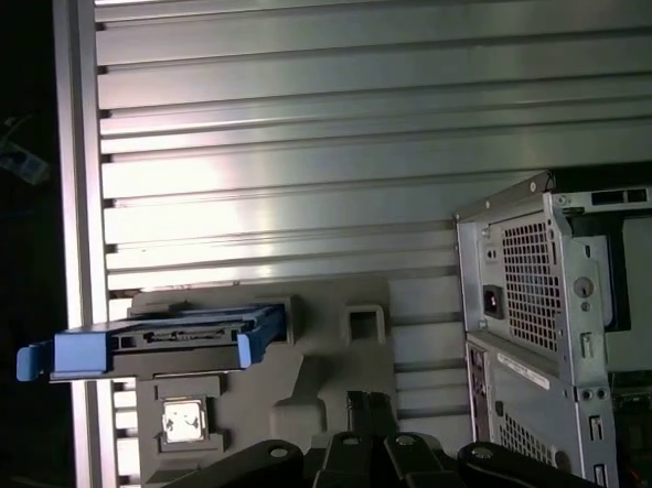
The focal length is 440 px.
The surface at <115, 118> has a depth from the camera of 0.387 m.
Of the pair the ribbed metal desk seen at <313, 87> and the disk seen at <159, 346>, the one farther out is the ribbed metal desk.
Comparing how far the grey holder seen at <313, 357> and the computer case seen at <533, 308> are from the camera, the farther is the grey holder.
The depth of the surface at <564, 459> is 0.211 m.
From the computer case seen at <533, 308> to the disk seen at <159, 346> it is 0.217 m.
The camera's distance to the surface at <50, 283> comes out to 1.213 m.
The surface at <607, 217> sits 0.206 m from the camera.
